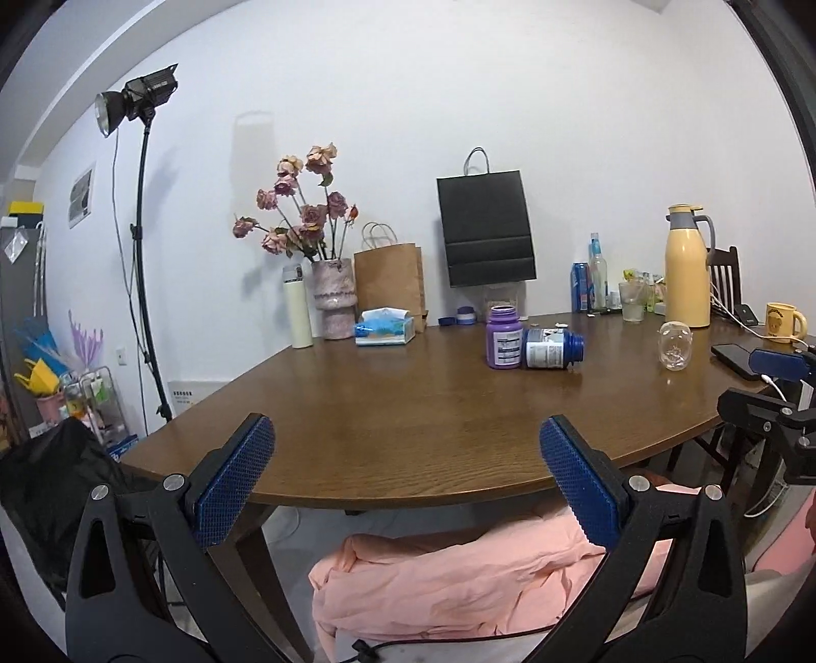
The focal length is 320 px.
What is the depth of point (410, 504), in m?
0.224
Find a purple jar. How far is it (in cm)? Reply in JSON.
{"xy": [505, 332], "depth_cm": 48.5}
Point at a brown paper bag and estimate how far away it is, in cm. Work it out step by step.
Location: (389, 277)
Endpoints: (357, 293), (423, 286)
Size in pixels = sqrt((423 - 357)^2 + (293 - 286)^2) = 66 px
Physical size ≈ 20.5 cm
Distance from the camera = focal length * physical size / size in pixels = 320 * 20.5 / 66 = 99.4 cm
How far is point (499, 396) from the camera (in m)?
0.398
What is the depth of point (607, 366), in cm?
43.2
